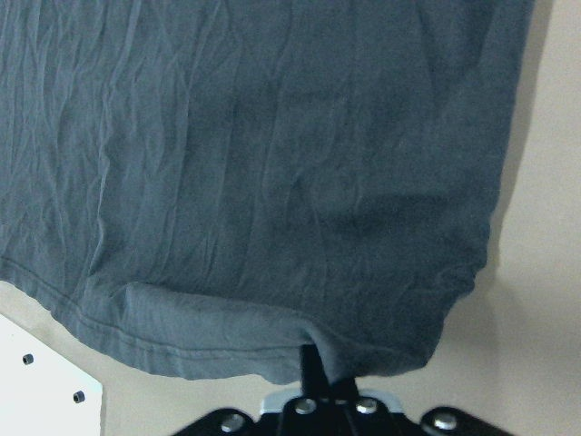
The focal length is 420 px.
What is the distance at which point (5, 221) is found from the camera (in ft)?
1.357

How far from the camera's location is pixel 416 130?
209mm

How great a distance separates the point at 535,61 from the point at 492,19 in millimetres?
27

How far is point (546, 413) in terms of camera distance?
193mm

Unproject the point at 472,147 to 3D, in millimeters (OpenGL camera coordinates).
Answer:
(84, 32, -196)

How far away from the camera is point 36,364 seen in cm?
45.4

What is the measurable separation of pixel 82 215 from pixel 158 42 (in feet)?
0.521

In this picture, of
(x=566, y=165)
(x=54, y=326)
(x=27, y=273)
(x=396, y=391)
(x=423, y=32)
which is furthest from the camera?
(x=54, y=326)

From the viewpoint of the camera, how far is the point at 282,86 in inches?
9.66

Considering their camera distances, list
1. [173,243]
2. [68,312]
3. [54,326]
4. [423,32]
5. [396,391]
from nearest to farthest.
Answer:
[423,32] < [396,391] < [173,243] < [68,312] < [54,326]

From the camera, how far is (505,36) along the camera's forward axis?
0.614ft

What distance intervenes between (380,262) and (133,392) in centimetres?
27.8

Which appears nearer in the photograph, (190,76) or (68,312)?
(190,76)

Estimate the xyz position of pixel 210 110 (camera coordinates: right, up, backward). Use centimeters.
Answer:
(-5.3, 7.0, -27.5)

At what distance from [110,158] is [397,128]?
22.7 cm

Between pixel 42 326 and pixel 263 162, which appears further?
pixel 42 326

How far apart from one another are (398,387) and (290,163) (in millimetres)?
138

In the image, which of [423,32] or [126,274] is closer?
[423,32]

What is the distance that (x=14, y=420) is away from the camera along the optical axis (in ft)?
1.556

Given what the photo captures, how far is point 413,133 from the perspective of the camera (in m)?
0.210

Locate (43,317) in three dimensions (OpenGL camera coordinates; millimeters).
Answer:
(-265, -108, -447)

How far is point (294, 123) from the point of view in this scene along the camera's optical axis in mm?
243

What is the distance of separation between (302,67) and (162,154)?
0.126 metres
